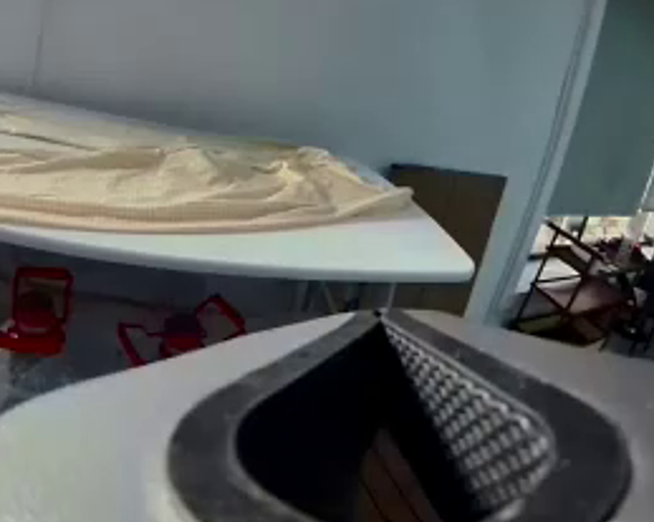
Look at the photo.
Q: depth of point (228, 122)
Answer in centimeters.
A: about 99.9 centimeters
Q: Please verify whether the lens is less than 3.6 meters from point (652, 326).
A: yes
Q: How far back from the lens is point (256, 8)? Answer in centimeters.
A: about 85.4 centimeters
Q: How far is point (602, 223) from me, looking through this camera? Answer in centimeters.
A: about 247.3 centimeters
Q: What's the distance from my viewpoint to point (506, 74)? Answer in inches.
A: about 48.9 inches
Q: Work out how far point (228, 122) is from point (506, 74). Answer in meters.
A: about 1.056 meters
